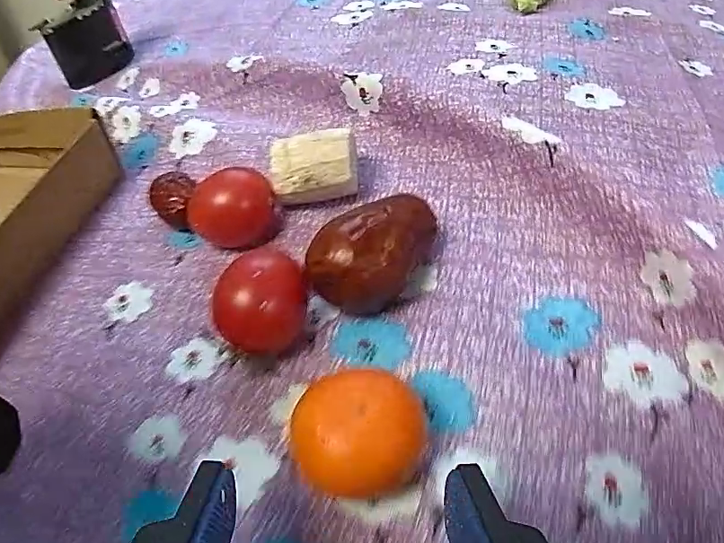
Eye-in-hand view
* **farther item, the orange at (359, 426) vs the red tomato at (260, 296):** red tomato
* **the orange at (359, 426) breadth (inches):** 1.3
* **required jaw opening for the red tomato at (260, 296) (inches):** 1.1
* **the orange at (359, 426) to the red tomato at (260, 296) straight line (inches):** 2.0
